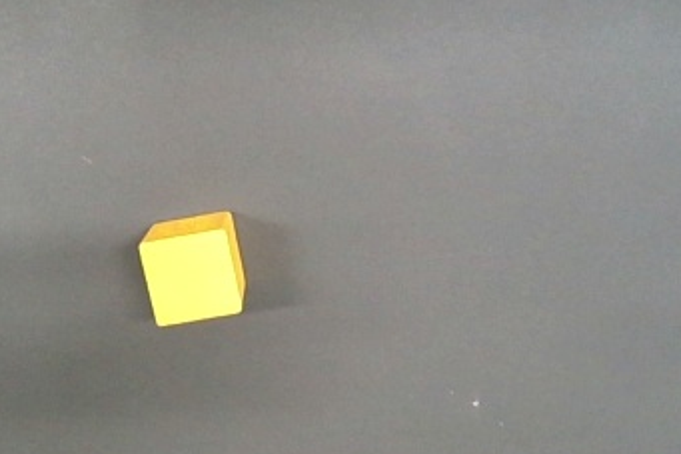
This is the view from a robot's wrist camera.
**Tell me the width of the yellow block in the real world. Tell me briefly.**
Approximately 2.1 inches.

